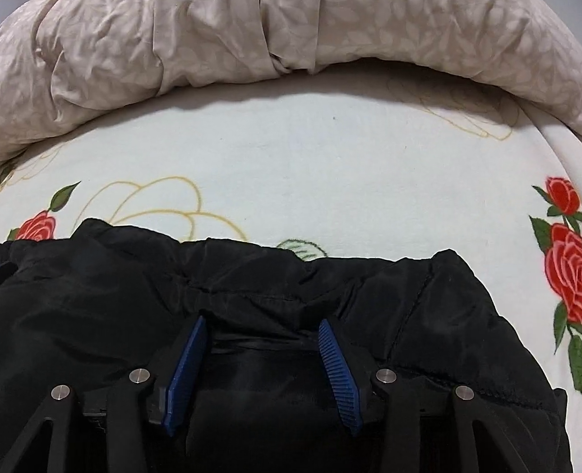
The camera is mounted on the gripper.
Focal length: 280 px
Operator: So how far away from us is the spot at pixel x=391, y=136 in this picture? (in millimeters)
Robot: About 230 mm
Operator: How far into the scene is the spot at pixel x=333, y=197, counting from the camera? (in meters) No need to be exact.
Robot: About 0.19 m
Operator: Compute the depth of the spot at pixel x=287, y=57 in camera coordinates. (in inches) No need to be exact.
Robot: About 10 in
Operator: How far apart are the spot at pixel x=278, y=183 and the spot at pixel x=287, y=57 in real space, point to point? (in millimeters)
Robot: About 156 mm
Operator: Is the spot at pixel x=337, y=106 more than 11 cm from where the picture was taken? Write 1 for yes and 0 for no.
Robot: 1
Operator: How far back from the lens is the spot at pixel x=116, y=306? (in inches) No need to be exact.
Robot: About 5 in
